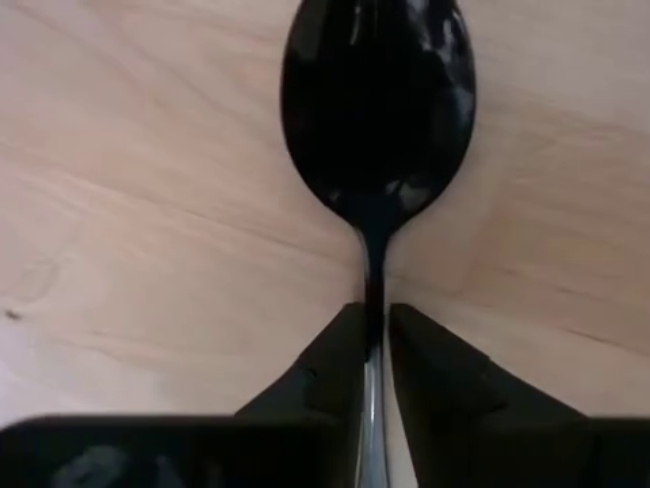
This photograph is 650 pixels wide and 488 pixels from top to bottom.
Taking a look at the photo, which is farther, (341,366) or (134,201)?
(134,201)

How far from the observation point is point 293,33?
0.281ft

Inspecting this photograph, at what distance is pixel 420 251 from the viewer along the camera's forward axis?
92 millimetres

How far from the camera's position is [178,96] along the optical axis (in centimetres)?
9.3

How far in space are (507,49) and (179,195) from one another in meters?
0.073

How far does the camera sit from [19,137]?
102 mm

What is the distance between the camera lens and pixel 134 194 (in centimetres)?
10.0

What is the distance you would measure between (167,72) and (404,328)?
0.235 ft

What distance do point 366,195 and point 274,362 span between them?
0.045m

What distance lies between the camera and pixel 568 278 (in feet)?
0.287

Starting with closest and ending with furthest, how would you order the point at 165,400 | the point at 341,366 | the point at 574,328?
the point at 341,366 → the point at 574,328 → the point at 165,400

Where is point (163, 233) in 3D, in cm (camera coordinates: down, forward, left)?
(-0.2, 10.1, 3.7)

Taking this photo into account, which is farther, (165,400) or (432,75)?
(165,400)

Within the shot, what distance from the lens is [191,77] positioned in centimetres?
9.1

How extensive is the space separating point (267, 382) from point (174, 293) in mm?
31

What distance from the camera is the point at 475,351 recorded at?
0.244 ft

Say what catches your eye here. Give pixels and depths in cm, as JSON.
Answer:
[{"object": "dark spoon", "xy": [377, 95], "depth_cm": 8.5}]

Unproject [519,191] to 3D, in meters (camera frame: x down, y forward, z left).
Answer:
(-0.010, 0.085, -0.039)
